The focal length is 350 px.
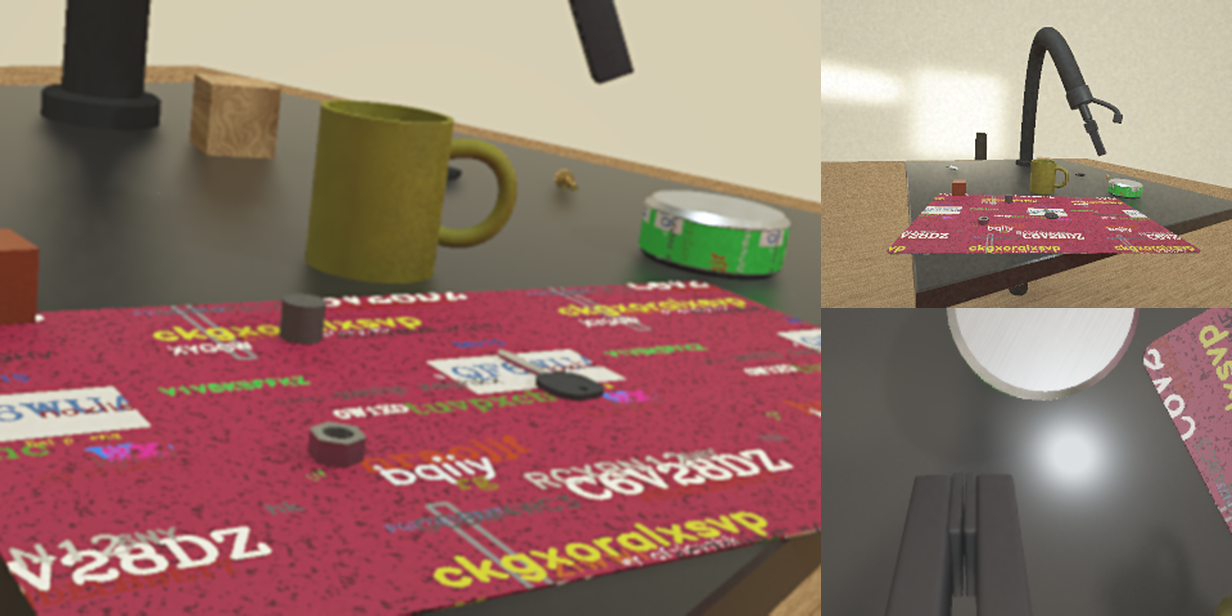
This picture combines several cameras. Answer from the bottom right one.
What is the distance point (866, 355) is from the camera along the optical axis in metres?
0.17

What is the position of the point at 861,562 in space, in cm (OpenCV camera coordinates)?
(-9.3, 5.6, 19.7)

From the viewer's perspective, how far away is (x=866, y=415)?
181 millimetres

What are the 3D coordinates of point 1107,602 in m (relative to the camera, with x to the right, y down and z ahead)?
(0.046, 0.080, 0.217)

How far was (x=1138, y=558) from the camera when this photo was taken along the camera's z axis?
21.4 cm

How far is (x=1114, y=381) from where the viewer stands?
0.19 metres

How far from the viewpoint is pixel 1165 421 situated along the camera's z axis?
19.9 cm

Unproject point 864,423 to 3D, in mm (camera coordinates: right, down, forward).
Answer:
(-87, -21, 182)

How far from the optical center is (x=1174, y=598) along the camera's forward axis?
221 millimetres

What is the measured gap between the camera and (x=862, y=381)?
177mm

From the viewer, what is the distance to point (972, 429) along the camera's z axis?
189mm

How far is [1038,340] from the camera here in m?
0.15
